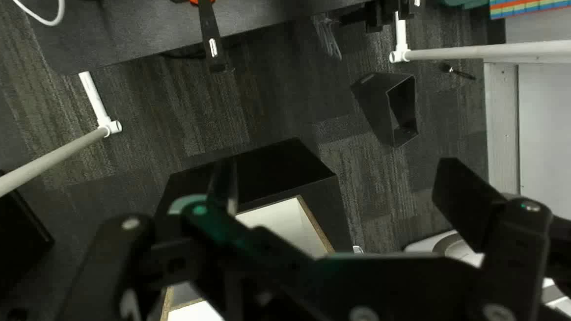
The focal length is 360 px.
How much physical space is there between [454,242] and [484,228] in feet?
4.522

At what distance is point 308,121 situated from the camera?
1263 millimetres

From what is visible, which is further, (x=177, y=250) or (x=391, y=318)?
(x=177, y=250)

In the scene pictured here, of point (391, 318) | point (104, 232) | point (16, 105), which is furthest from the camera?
point (16, 105)

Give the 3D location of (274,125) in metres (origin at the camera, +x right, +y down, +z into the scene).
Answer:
(-0.038, -0.122, 1.246)

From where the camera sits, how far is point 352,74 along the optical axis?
1.250 metres

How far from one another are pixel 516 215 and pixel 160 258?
11.0 centimetres

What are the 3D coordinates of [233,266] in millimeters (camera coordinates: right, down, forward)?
(-14, 27, 93)

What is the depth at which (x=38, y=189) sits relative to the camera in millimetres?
1171

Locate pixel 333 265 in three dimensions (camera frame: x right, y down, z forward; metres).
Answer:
(0.011, 0.023, 0.080)

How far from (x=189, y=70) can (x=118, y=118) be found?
27.9 cm

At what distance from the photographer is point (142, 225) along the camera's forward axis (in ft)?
0.336

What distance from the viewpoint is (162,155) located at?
3.960ft

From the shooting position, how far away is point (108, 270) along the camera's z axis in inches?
3.36

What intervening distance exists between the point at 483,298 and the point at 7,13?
1.378m

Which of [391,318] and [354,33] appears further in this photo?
[354,33]

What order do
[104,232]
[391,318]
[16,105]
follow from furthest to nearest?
[16,105] > [104,232] > [391,318]

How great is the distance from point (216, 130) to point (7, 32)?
26.62 inches

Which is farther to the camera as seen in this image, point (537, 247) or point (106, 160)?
point (106, 160)

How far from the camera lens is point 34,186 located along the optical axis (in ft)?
3.831

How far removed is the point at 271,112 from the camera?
4.045ft

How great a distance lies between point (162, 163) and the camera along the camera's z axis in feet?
3.976

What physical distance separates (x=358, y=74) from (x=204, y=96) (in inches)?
20.85
